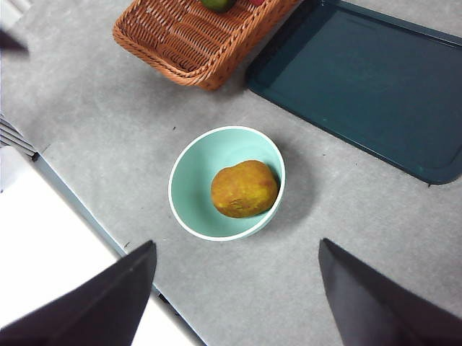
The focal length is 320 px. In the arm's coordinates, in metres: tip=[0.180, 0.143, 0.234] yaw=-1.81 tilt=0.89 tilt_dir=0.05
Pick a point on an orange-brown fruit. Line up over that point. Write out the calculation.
Orange-brown fruit: pixel (244, 187)
Spot straight below the gripper: (311, 303)
Error right in the picture: about -0.048 m
Error up in the picture: about 0.101 m
Picture right, in the arm's axes = (cos(yaw), sin(yaw)) = (cos(-1.81), sin(-1.81)) = (-0.237, -0.972)
Picture up, in the arm's axes = (-sin(yaw), cos(yaw)) = (0.972, -0.237)
Move = error right * picture right + error up * picture up = -0.048 * (-0.237, -0.972) + 0.101 * (0.972, -0.237) = (0.110, 0.023) m
Goal = tip + move = (0.180, 0.143) + (0.110, 0.023) = (0.290, 0.166) m
Distance to move = sqrt(0.110^2 + 0.023^2) = 0.112 m
Already lined up (within 0.02 m)? 0.112 >= 0.02, so no
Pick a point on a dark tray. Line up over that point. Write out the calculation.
Dark tray: pixel (372, 77)
Spot straight below the gripper: (311, 303)
Error right in the picture: about 0.092 m
Error up in the picture: about 0.234 m
Picture right, in the arm's axes = (cos(yaw), sin(yaw)) = (cos(-1.81), sin(-1.81)) = (-0.237, -0.972)
Picture up, in the arm's axes = (-sin(yaw), cos(yaw)) = (0.972, -0.237)
Move = error right * picture right + error up * picture up = 0.092 * (-0.237, -0.972) + 0.234 * (0.972, -0.237) = (0.206, -0.145) m
Goal = tip + move = (0.180, 0.143) + (0.206, -0.145) = (0.386, -0.002) m
Distance to move = sqrt(0.206^2 + (-0.145)^2) = 0.252 m
Already lined up (within 0.02 m)? 0.252 >= 0.02, so no
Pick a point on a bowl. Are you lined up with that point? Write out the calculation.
Bowl: pixel (224, 147)
Spot straight below the gripper: (311, 303)
Error right in the picture: about -0.076 m
Error up in the picture: about 0.161 m
Picture right, in the arm's axes = (cos(yaw), sin(yaw)) = (cos(-1.81), sin(-1.81)) = (-0.237, -0.972)
Picture up, in the arm's axes = (-sin(yaw), cos(yaw)) = (0.972, -0.237)
Move = error right * picture right + error up * picture up = -0.076 * (-0.237, -0.972) + 0.161 * (0.972, -0.237) = (0.175, 0.036) m
Goal = tip + move = (0.180, 0.143) + (0.175, 0.036) = (0.355, 0.179) m
Distance to move = sqrt(0.175^2 + 0.036^2) = 0.179 m
Lined up (within 0.02 m)? 0.179 >= 0.02, so no
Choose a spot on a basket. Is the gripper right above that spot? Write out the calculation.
Basket: pixel (196, 45)
Spot straight below the gripper: (311, 303)
Error right in the picture: about -0.122 m
Error up in the picture: about 0.338 m
Picture right, in the arm's axes = (cos(yaw), sin(yaw)) = (cos(-1.81), sin(-1.81)) = (-0.237, -0.972)
Picture up, in the arm's axes = (-sin(yaw), cos(yaw)) = (0.972, -0.237)
Move = error right * picture right + error up * picture up = -0.122 * (-0.237, -0.972) + 0.338 * (0.972, -0.237) = (0.357, 0.038) m
Goal = tip + move = (0.180, 0.143) + (0.357, 0.038) = (0.537, 0.181) m
Distance to move = sqrt(0.357^2 + 0.038^2) = 0.359 m
Lined up (within 0.02 m)? 0.359 >= 0.02, so no
